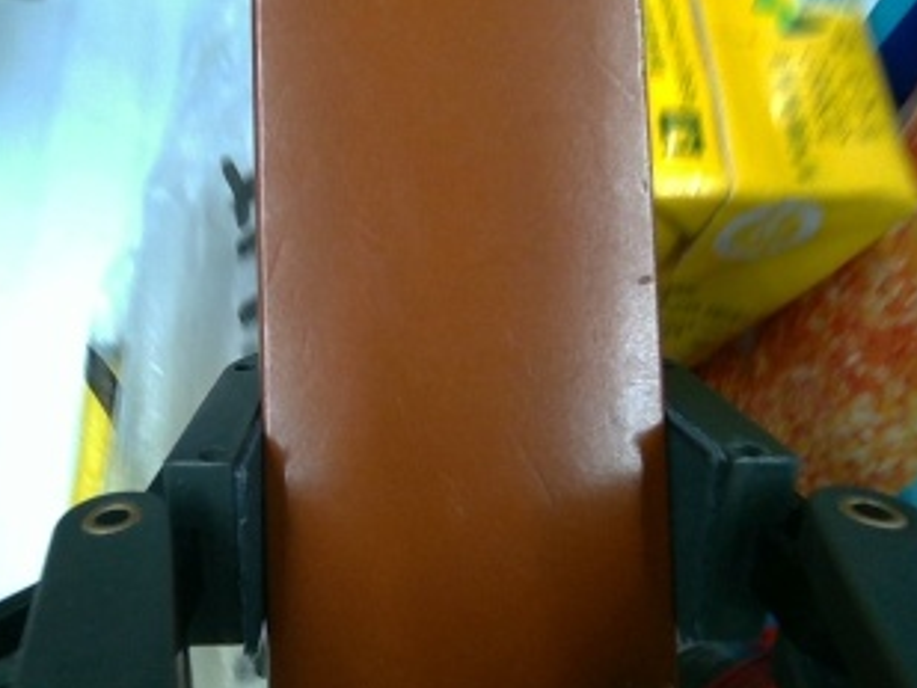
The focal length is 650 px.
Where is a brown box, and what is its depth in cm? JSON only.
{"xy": [452, 292], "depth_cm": 7.4}
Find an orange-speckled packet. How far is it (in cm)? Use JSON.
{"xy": [865, 363], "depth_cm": 10.9}
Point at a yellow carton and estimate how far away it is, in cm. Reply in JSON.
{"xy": [755, 173], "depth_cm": 8.9}
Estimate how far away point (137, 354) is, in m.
0.141
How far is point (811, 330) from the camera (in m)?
0.119
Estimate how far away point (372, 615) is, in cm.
7.3
